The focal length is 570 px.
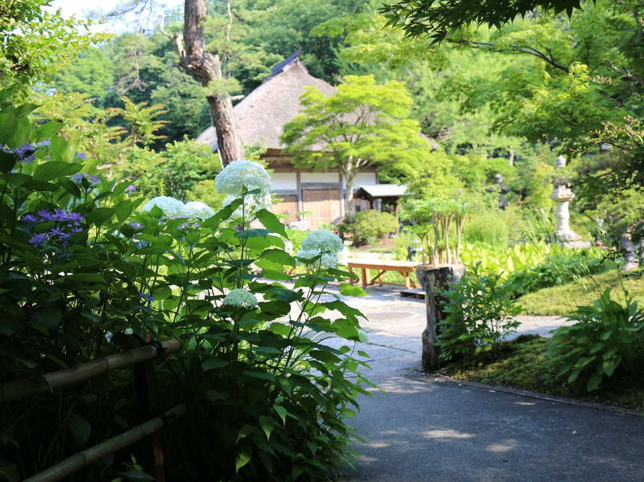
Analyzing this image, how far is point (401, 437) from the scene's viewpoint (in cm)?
345

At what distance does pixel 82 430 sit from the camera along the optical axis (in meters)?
1.67

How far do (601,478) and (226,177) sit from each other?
2.23 metres

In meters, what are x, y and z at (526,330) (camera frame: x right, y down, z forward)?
(2.29, 1.00, 6.36)

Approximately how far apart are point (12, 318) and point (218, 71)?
36.1 ft

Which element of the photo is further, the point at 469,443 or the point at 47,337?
the point at 469,443

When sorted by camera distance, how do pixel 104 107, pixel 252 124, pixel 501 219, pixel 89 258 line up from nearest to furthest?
pixel 89 258
pixel 501 219
pixel 252 124
pixel 104 107

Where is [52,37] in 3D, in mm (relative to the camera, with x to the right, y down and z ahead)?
(-1969, -1485, 4158)

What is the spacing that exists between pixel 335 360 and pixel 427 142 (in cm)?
1899

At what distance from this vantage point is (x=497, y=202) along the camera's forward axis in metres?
21.5

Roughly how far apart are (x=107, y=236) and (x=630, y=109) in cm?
435

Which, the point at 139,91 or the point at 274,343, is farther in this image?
the point at 139,91

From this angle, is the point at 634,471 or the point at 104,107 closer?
the point at 634,471

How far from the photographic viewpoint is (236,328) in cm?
223

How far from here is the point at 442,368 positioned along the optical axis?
16.6ft

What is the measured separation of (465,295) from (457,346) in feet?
1.47

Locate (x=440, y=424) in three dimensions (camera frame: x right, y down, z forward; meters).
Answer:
(0.76, 1.18, 3.66)

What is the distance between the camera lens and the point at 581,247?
462 inches

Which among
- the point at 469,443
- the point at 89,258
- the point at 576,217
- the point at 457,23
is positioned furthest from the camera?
the point at 576,217

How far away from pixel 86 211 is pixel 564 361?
3665 mm

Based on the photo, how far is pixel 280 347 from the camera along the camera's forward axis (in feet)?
7.48

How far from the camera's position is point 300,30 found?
34.3 m

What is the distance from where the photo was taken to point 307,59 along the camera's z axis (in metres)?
33.5
